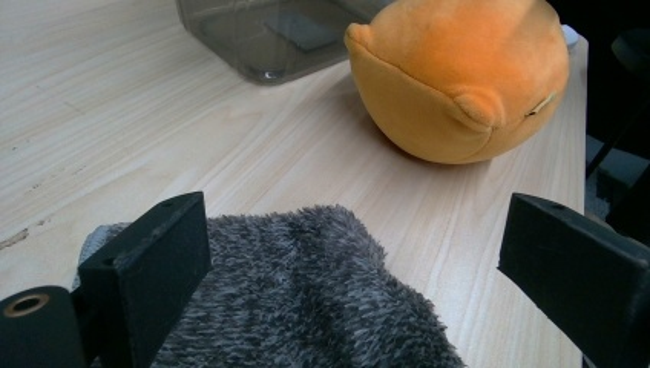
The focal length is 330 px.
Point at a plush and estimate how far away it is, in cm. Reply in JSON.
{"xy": [459, 62], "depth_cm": 17.3}
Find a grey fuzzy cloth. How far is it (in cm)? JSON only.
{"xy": [301, 302], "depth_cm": 14.4}
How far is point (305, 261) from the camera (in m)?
0.152
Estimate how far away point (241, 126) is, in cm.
23.2
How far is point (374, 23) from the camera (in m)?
0.208
